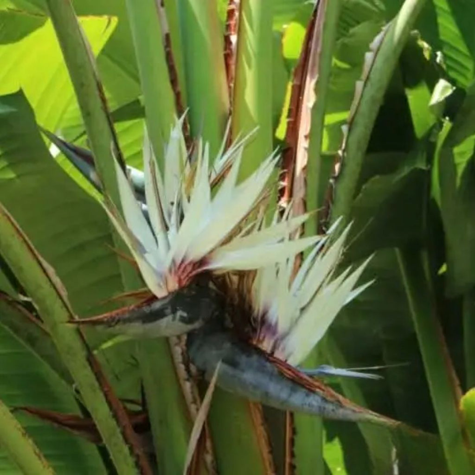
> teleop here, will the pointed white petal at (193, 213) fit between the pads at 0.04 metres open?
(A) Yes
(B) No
(A) Yes
